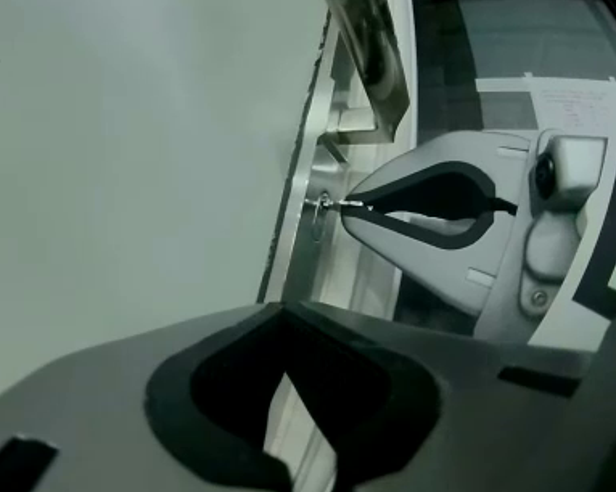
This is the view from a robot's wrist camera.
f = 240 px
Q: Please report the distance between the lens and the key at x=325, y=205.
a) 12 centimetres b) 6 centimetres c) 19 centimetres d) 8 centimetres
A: c) 19 centimetres
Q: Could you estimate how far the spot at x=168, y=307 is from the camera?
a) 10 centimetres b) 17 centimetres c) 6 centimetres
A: a) 10 centimetres
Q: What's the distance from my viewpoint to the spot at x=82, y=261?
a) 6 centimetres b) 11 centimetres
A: a) 6 centimetres
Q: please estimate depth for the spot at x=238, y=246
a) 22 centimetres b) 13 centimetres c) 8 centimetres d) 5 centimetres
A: b) 13 centimetres
